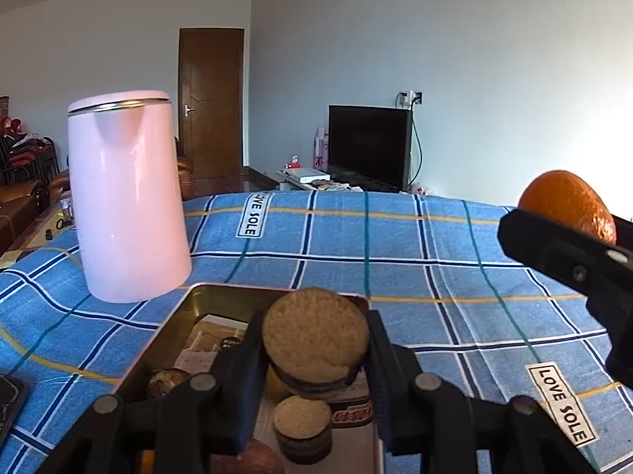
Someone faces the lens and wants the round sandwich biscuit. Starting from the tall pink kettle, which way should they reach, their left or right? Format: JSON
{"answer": "left"}

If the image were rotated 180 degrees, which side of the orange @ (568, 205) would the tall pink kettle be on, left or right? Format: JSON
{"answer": "right"}

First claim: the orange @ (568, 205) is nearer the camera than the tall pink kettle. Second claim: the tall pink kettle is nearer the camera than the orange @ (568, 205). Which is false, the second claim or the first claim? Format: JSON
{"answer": "the second claim"}

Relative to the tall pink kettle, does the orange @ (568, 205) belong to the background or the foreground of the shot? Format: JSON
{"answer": "the foreground"}

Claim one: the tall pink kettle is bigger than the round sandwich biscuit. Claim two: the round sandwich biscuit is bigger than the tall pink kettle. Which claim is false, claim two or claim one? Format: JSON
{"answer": "claim two"}

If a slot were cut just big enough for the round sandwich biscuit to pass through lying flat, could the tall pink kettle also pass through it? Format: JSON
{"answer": "no"}

